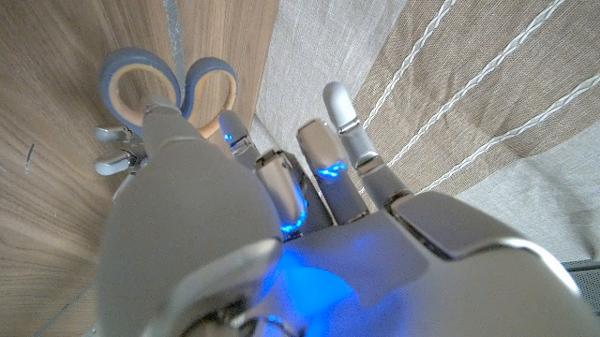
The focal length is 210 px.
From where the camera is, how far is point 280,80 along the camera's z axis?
55.7 cm

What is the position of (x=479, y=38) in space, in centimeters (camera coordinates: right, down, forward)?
(27.7, -18.7, 31.5)

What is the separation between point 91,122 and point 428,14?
19.49 inches

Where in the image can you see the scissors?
[169, 89]

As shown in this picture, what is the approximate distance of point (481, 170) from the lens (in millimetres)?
436

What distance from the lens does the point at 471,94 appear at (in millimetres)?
362

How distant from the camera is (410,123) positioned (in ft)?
1.483

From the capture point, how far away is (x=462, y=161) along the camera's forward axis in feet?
1.458

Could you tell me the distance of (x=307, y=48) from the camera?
0.469m

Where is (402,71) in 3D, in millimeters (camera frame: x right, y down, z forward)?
(206, -180, 400)

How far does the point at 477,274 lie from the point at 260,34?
51.6cm

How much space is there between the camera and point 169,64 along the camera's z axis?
30.0cm

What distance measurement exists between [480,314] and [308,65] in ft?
1.705

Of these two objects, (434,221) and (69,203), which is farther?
(69,203)

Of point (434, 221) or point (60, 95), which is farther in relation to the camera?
point (60, 95)

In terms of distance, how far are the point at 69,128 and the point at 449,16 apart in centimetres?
52.6

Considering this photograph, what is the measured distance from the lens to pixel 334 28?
418 millimetres

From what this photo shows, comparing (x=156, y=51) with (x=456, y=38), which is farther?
(x=456, y=38)
